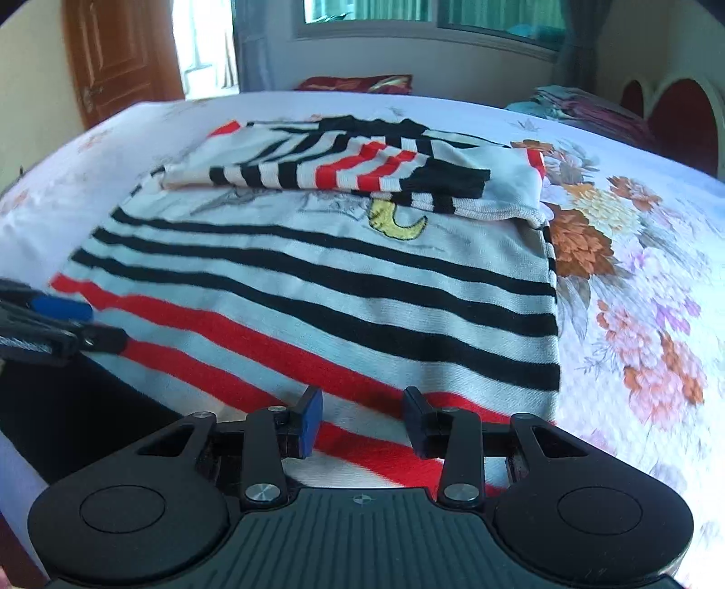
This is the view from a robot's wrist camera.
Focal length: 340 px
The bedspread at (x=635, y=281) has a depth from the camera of 23.3 cm.
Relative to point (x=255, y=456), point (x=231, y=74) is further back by 294.9 cm.
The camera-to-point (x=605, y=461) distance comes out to 5.7 cm.
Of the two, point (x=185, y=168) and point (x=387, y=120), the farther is point (x=387, y=120).
